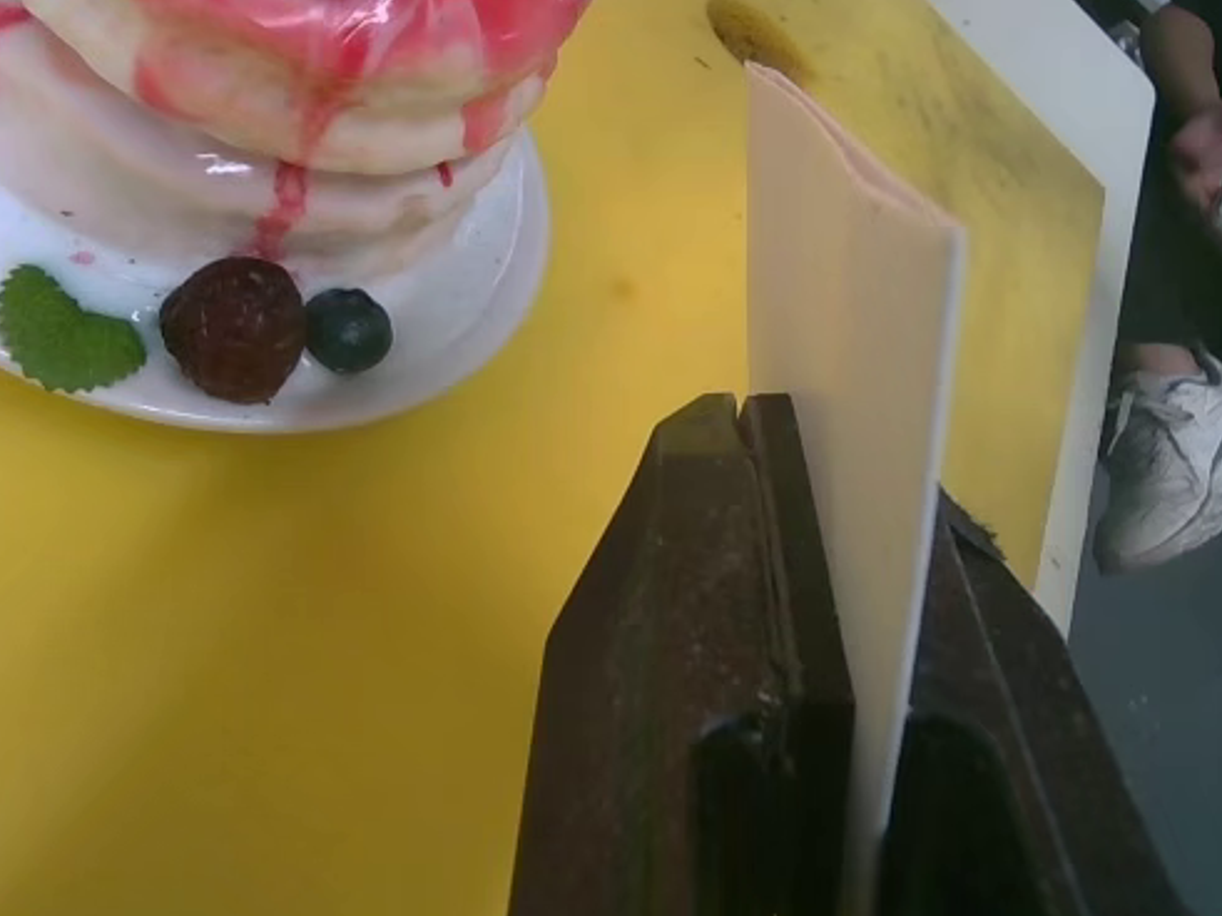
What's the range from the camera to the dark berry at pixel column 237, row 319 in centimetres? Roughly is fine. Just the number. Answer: 12
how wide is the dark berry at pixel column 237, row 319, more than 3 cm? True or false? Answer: False
